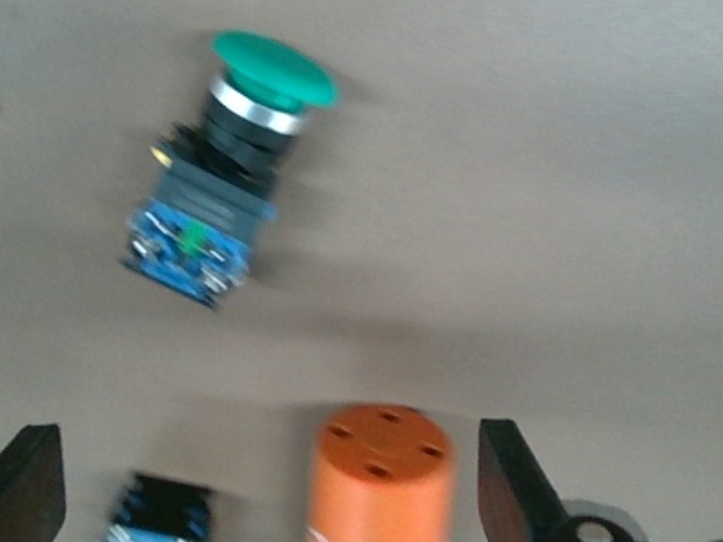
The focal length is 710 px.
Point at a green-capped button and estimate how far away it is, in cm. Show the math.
Location: (270, 71)
Edge pixels: (213, 45), (332, 104)
Size in the image = √((332 - 213)² + (104 - 45)²) = 133 px
Physical size ≈ 3.7 cm
Distance from the camera = focal length × physical size / size in the image = 710 × 3.7 / 133 = 19.8 cm
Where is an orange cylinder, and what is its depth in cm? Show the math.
Location: (383, 459)
Edge pixels: (312, 499), (448, 509)
Size in the image = √((448 - 312)² + (509 - 499)²) = 136 px
Physical size ≈ 4.4 cm
Distance from the camera = focal length × physical size / size in the image = 710 × 4.4 / 136 = 23.0 cm
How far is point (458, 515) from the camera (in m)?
0.27
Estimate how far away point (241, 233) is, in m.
0.21
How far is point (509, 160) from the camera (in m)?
0.23
